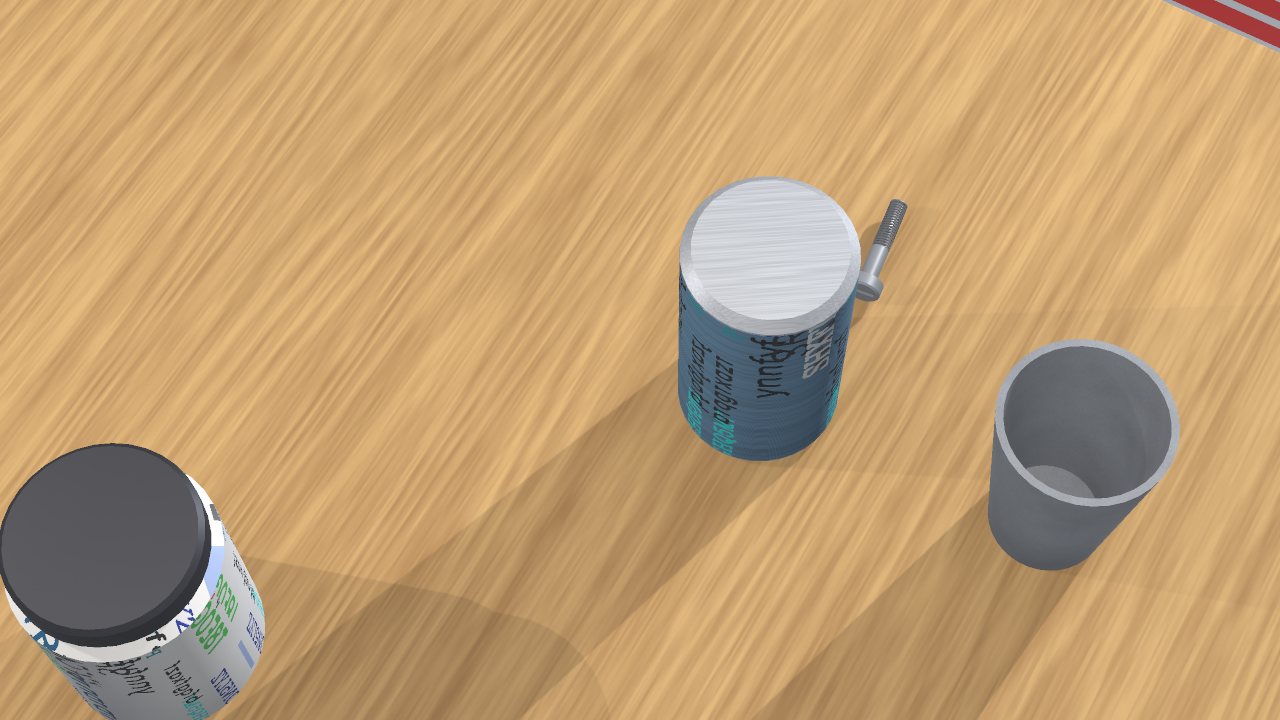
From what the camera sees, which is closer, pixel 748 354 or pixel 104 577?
pixel 104 577

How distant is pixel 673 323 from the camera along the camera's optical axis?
88.8cm

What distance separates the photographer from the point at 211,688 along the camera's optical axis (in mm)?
790

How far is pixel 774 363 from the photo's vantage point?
0.774 m

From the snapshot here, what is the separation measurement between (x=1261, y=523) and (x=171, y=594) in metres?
0.428

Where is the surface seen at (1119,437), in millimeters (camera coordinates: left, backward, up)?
(-184, -811, -30)

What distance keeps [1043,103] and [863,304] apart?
0.428ft

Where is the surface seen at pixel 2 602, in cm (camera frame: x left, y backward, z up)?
(25.3, -83.7, -9.6)

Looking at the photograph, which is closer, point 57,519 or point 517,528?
point 57,519

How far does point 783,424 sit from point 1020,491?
0.334 feet

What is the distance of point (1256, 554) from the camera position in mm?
840

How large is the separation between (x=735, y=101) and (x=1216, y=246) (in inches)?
8.55

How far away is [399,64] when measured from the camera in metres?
0.947

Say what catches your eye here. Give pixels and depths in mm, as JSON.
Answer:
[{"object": "can", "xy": [764, 315], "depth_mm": 752}, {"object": "bolt", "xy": [880, 252], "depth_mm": 889}]

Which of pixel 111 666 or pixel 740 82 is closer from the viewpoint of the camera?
pixel 111 666

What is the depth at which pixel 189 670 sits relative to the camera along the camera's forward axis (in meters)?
0.764

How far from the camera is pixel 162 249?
35.69 inches

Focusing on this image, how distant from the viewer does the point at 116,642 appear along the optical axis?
72.3cm
